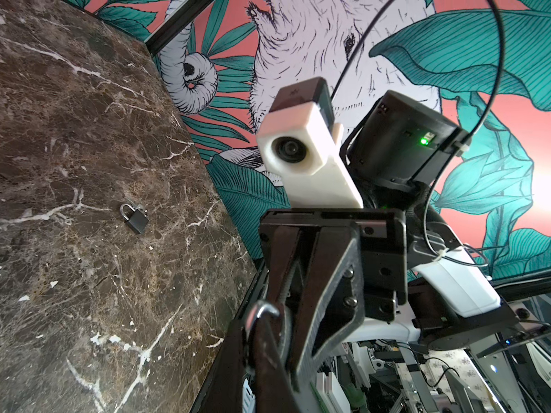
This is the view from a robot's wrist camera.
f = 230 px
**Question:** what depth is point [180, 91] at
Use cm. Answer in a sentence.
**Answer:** The z-distance from the camera to point [180, 91] is 70.4 cm.

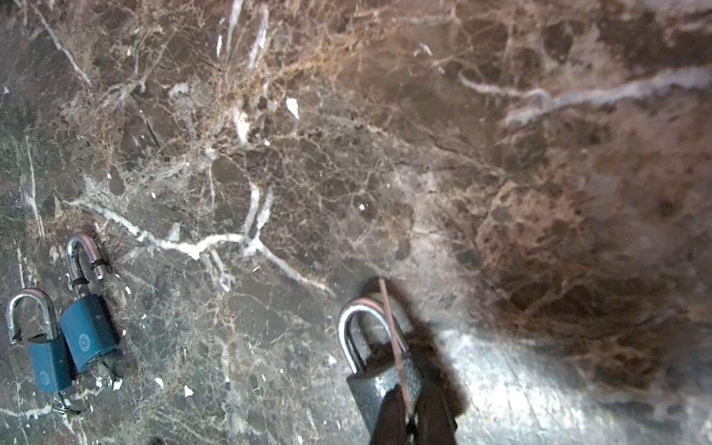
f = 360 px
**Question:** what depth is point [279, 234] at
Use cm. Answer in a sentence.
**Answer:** The z-distance from the camera to point [279, 234] is 16.1 cm.

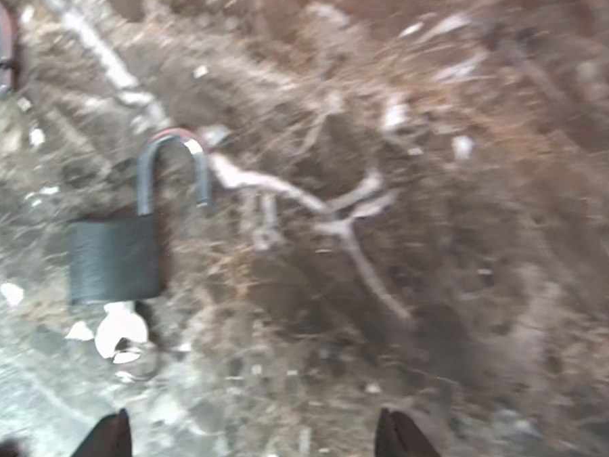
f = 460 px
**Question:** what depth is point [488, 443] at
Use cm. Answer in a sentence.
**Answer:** The z-distance from the camera to point [488, 443] is 19.3 cm.

